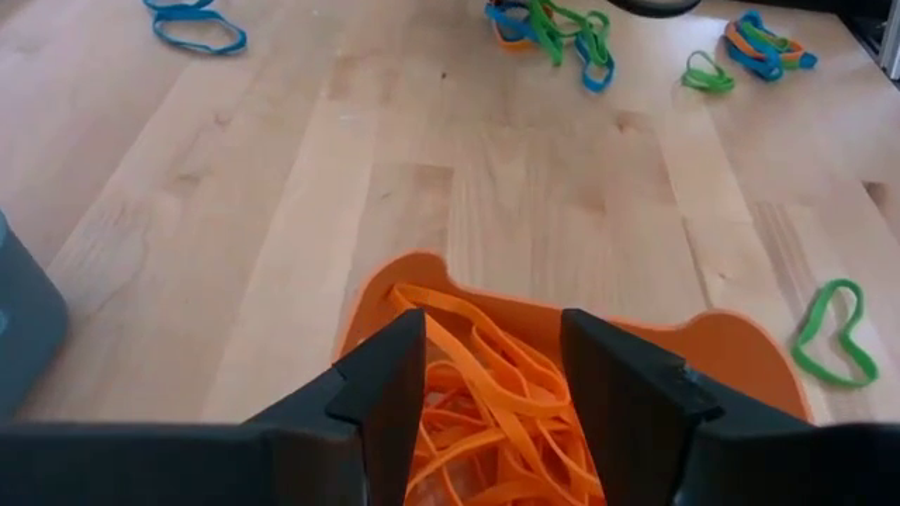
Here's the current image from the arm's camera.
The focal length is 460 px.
**Question:** how much to nudge the hand left or right for the dark teal basket near (33, 304)
**Answer:** left 17.0 cm

**Question:** Along the gripper's axis, how far is the dark teal basket near (33, 304) ahead of the jaws?
**Answer:** 5.8 cm

